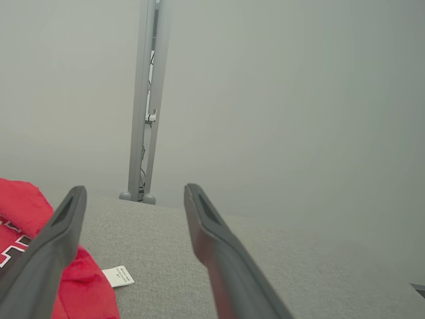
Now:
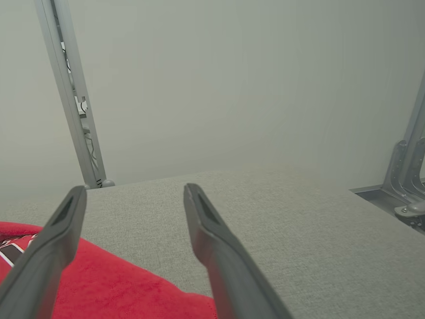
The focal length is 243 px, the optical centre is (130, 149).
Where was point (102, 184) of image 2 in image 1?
[143, 198]
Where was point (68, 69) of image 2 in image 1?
[149, 78]
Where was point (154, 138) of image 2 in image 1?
[209, 168]
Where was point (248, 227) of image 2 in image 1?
[314, 302]
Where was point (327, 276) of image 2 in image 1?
out of view
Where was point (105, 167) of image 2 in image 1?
[152, 183]
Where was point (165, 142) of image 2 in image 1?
[219, 175]
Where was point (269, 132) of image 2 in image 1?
[331, 199]
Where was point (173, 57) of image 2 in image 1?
[257, 96]
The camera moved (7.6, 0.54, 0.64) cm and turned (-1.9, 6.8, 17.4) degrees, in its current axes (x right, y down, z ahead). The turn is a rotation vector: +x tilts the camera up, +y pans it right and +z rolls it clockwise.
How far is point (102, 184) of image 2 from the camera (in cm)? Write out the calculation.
Match in image 1: (143, 198)
Lens distortion: small
With the camera's turn undone = (143, 198) rotated by (1.9, -6.8, -17.4) degrees = (127, 188)
Shift in x = 127 − 102 = 25 px
Pixels from centre = 127 − 130 = -3 px
Depth = (focal length × move right − pixels from centre × move ahead) ÷ shift = (243 × 7.6 − (-3) × 0.64) ÷ 25 = (1846.8 − (-1.92)) ÷ 25 = 1848.72 ÷ 25 = 73.9 cm
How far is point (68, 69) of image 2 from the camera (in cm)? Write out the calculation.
Match in image 1: (149, 78)
Lens distortion: small
With the camera's turn undone = (149, 78) rotated by (1.9, -6.8, -17.4) degrees = (97, 71)
Shift in x = 97 − 68 = 29 px
Pixels from centre = 97 − 130 = -33 px
Depth = (focal length × move right − pixels from centre × move ahead) ÷ shift = (243 × 7.6 − (-33) × 0.64) ÷ 29 = (1846.8 − (-21.12)) ÷ 29 = 1867.92 ÷ 29 = 64.4 cm
